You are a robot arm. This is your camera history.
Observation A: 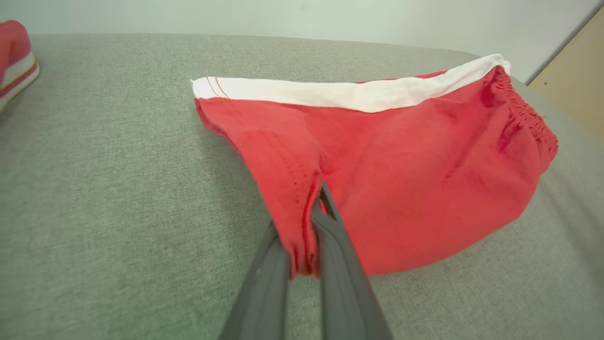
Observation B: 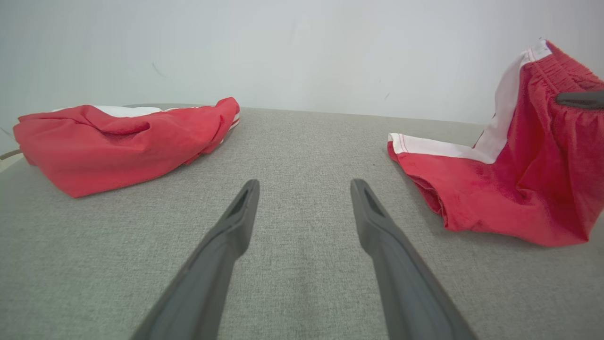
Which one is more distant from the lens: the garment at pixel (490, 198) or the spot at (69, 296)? The garment at pixel (490, 198)
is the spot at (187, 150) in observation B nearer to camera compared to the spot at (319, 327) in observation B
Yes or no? No
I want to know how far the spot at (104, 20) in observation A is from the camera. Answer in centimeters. 33.4 centimeters
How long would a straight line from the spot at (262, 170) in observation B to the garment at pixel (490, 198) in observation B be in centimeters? 22.5 centimeters
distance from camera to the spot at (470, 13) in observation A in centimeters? 63.1 centimeters
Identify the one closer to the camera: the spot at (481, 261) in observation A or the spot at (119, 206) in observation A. The spot at (119, 206) in observation A
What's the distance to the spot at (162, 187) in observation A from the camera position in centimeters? 12.5 centimeters
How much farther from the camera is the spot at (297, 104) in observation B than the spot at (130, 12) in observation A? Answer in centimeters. 24.3 centimeters
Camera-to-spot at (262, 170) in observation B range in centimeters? 24.4 centimeters
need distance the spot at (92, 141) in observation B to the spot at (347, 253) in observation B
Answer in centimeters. 24.2 centimeters
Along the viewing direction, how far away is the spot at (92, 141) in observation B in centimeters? 20.2 centimeters
